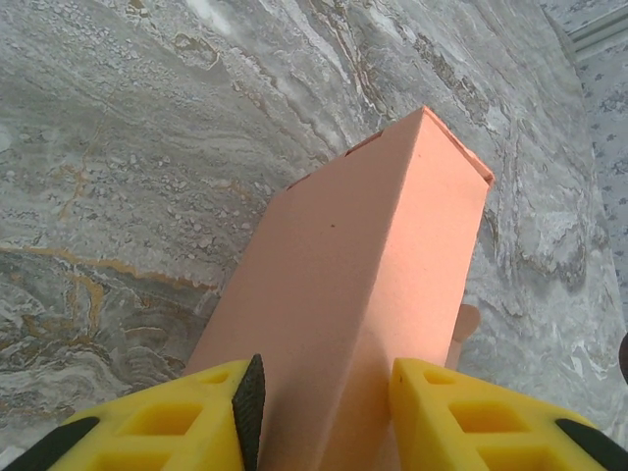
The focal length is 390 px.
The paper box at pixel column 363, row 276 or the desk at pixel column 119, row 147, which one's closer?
the paper box
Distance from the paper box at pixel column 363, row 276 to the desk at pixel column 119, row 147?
11.9 centimeters
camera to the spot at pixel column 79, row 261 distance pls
14.1 centimeters
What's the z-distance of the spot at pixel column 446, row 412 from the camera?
6.4 centimeters
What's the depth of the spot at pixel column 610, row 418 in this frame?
47.9 centimeters
